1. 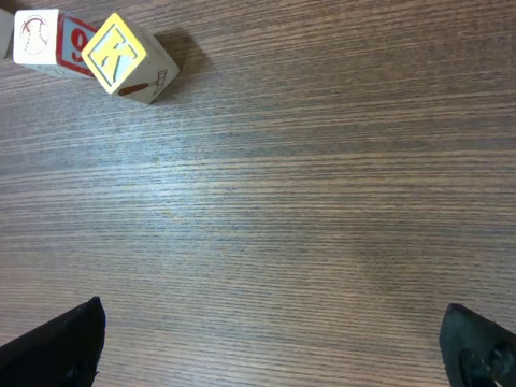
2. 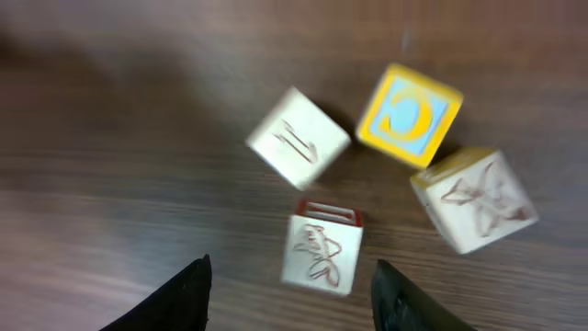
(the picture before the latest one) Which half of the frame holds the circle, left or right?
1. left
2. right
1
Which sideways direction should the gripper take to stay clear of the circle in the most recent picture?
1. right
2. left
2
